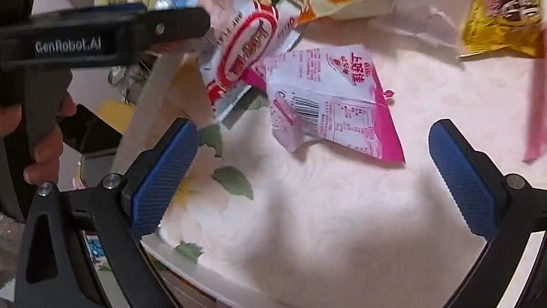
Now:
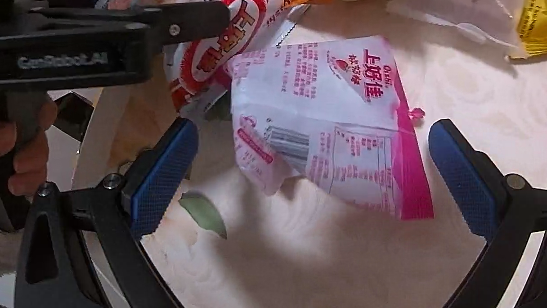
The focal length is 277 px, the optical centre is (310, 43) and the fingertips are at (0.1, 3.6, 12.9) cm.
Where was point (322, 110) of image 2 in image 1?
[326, 89]
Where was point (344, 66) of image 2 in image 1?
[337, 63]
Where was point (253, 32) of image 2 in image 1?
[267, 42]
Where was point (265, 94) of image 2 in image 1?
[289, 78]
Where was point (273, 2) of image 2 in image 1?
[282, 20]
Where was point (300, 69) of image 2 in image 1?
[309, 64]
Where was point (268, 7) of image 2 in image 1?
[278, 24]
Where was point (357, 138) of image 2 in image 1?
[349, 107]
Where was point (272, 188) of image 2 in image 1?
[294, 145]
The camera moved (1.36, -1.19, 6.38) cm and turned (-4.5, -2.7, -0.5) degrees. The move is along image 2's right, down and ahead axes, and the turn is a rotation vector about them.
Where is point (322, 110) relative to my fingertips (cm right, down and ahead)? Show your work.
In image 1: (326, 89)
Lens distortion: small
Without the rotation = (326, 89) rotated by (4.5, 2.7, 0.5) degrees = (339, 67)
Parallax in y = 67 - 110 = -43 px
Pixels from centre = 67 - 43 = 24 px
Depth = (focal length · move down - pixels from centre · move ahead) / parallax = (277 · (-1.19) - 24 · 6.38) / (-43) = (-329.63 - 153.12) / (-43) = -482.75 / (-43) = 11.2 cm
Right of the camera = (x - centre x) · depth / focal length = (322 - 310) · 11.2 / 277 = 0.5 cm
Down from the camera = (y - centre y) · depth / focal length = (110 - 43) · 11.2 / 277 = 2.7 cm
From the fingertips = (right, down, depth) - fingertips = (0.5, 2.7, 11.2) - (0.1, 3.6, 12.9) = (0.4, -0.9, -1.7) cm
Between the fingers? maybe
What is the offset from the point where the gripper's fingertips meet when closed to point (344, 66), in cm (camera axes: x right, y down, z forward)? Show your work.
In image 1: (337, 63)
Lens distortion: small
Without the rotation = (337, 63) rotated by (4.5, 2.7, 0.5) degrees = (350, 42)
Parallax in y = 42 - 66 = -24 px
Pixels from centre = 42 - 43 = -1 px
Depth = (focal length · move down - pixels from centre · move ahead) / parallax = (277 · (-1.19) - (-1) · 6.38) / (-24) = (-329.63 - (-6.38)) / (-24) = -323.25 / (-24) = 13.5 cm
Right of the camera = (x - centre x) · depth / focal length = (344 - 310) · 13.5 / 277 = 1.7 cm
Down from the camera = (y - centre y) · depth / focal length = (66 - 43) · 13.5 / 277 = 1.1 cm
From the fingertips = (right, down, depth) - fingertips = (1.7, 1.1, 13.5) - (0.1, 3.6, 12.9) = (1.6, -2.5, 0.6) cm
Between the fingers? no
